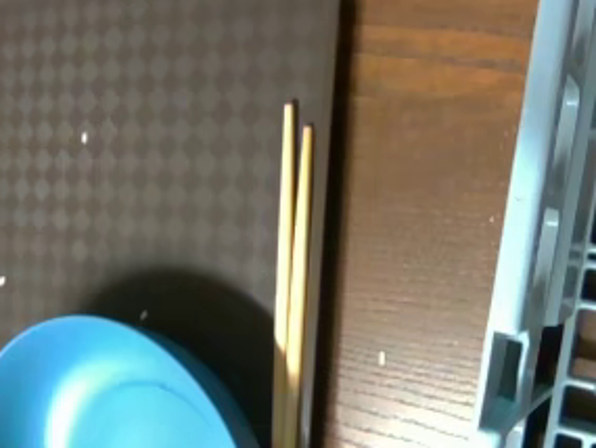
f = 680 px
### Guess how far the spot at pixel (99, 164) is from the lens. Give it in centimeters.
40.3 cm.

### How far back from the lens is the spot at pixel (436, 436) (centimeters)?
30.4 cm.

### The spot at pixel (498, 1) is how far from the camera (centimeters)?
29.8 cm.

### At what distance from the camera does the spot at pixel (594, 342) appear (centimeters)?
26.9 cm.

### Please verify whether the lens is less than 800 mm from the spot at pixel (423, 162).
Yep.

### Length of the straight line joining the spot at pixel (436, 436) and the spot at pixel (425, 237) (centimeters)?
9.1 cm.

